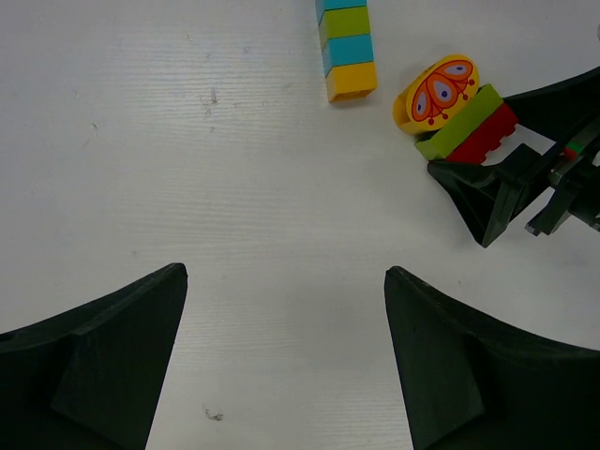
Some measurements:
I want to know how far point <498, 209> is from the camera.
0.214 m

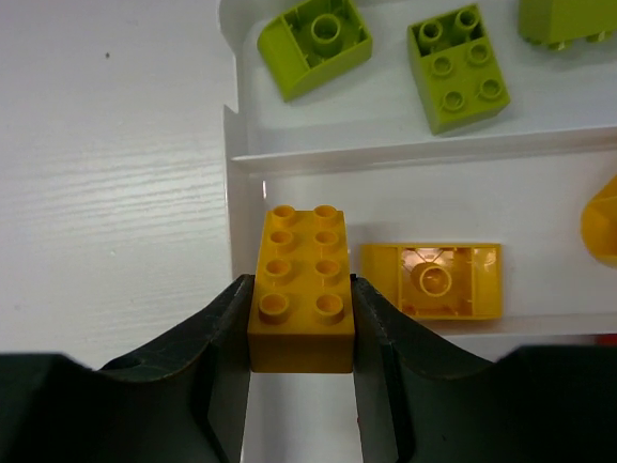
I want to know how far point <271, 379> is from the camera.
0.207 m

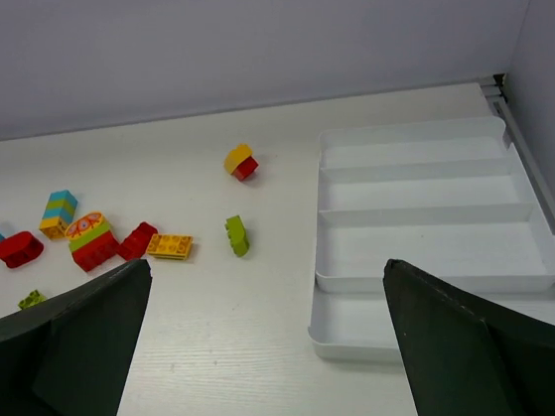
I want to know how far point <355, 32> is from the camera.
0.650 m

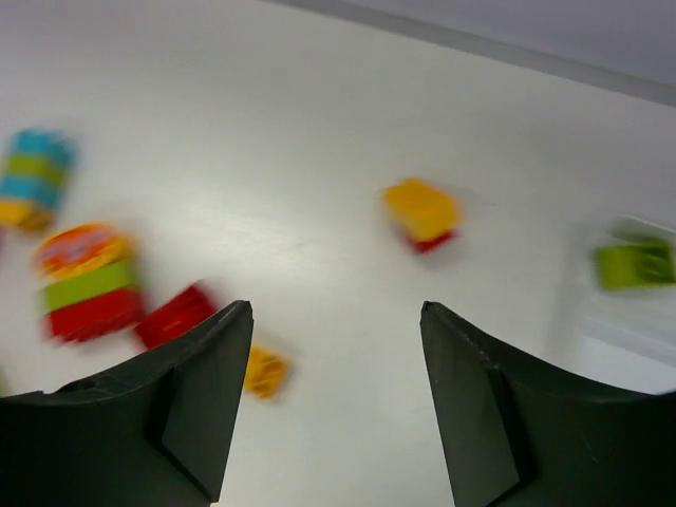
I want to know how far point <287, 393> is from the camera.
0.306 m

